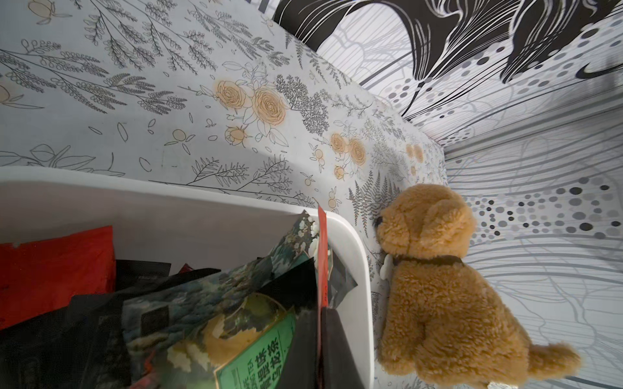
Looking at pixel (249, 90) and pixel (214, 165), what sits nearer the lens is pixel (214, 165).
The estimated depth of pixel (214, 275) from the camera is 11.2 centimeters.
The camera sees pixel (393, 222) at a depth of 30.7 centimeters.
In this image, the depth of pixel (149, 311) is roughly 9.0 centimeters.
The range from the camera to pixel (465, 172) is 62.9 centimeters.
